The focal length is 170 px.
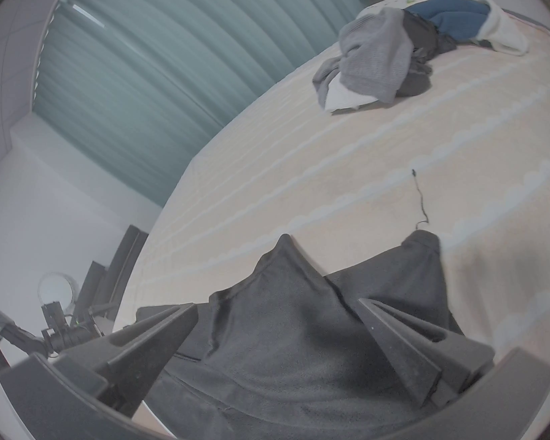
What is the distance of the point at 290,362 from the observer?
0.12 m

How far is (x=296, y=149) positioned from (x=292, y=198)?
0.385ft

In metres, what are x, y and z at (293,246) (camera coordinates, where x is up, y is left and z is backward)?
(-0.028, -0.020, -0.183)

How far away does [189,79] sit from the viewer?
1.01 meters

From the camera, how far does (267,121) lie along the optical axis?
539mm

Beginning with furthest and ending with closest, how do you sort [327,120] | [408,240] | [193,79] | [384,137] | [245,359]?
[193,79], [327,120], [384,137], [245,359], [408,240]

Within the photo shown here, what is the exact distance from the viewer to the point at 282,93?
66.3 centimetres

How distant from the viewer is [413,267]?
0.10 m

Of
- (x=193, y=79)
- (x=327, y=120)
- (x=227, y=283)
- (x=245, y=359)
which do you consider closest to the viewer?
(x=245, y=359)

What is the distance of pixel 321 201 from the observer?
7.70 inches

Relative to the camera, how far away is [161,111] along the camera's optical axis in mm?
1183

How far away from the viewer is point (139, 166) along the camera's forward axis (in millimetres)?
1626

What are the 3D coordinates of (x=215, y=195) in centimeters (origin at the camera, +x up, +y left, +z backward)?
(6.5, 15.9, -44.8)

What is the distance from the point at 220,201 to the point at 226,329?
0.946 ft

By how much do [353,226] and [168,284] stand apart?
0.41 meters

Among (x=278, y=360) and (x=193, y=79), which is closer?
(x=278, y=360)

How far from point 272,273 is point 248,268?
45 mm

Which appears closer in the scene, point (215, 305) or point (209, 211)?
point (215, 305)

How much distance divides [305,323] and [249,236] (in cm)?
14.7

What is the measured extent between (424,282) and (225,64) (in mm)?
1517

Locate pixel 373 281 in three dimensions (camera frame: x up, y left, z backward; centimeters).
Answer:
(-4.6, -7.4, -11.7)

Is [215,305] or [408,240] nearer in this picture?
[408,240]

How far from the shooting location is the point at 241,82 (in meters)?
1.08
